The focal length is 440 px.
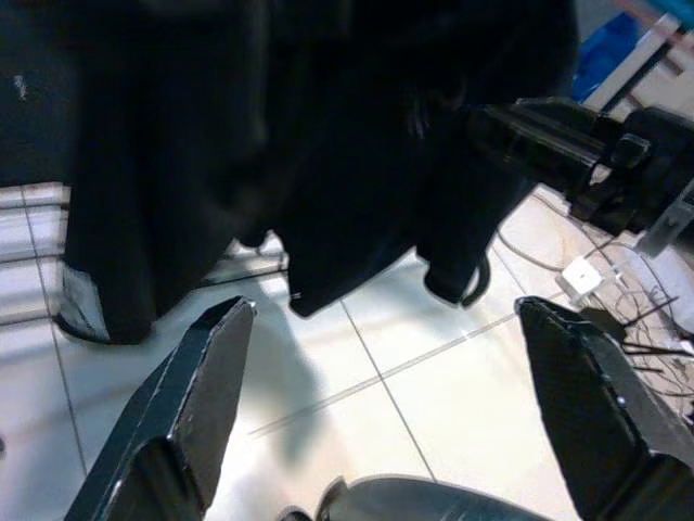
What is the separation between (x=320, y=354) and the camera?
0.937 meters

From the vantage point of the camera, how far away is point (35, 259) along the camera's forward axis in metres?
0.811

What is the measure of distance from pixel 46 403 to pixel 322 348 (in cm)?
49.4

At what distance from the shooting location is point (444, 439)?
93.3 centimetres

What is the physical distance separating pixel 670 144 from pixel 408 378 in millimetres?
852

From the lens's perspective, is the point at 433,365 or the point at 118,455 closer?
the point at 118,455

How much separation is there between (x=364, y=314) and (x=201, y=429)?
0.966 metres

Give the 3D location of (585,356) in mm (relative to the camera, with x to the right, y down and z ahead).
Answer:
(44, 18, 83)

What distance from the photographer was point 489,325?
45.84 inches

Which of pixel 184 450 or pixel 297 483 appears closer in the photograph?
pixel 184 450

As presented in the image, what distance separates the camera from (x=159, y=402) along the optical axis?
72 millimetres

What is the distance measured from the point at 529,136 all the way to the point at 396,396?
0.812 meters

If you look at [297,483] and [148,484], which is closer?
[148,484]

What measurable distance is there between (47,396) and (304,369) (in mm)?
441

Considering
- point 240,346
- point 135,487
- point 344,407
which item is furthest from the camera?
point 344,407

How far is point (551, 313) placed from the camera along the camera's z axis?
98mm

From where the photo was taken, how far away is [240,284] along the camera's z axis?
952 mm

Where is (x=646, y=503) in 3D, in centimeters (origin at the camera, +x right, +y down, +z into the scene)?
(4.8, 3.9, 7.1)

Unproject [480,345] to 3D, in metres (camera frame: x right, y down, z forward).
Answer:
(0.327, 0.220, 1.114)

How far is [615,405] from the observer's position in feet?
0.239

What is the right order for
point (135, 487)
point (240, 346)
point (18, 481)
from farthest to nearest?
point (18, 481), point (240, 346), point (135, 487)

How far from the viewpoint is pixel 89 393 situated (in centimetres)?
73.7
